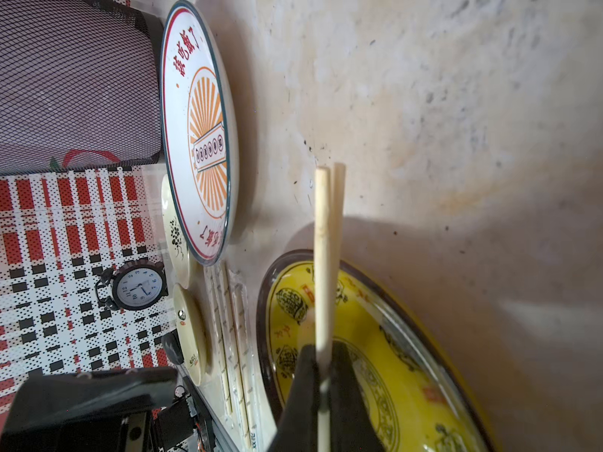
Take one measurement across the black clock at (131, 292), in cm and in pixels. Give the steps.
Actual span: about 10.9 cm
Opposite edges: (126, 262), (135, 310)
Span in pixels = sqrt((135 - 126)^2 + (310 - 262)^2) = 49 px
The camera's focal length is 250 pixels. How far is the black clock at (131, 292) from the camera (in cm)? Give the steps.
Depth = focal length * actual span / span in pixels = 250 * 10.9 / 49 = 55.6 cm
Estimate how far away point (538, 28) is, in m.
0.064
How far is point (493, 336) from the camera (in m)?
0.079
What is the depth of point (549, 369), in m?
0.069
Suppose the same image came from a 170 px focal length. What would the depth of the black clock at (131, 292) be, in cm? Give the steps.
Depth = focal length * actual span / span in pixels = 170 * 10.9 / 49 = 37.8 cm
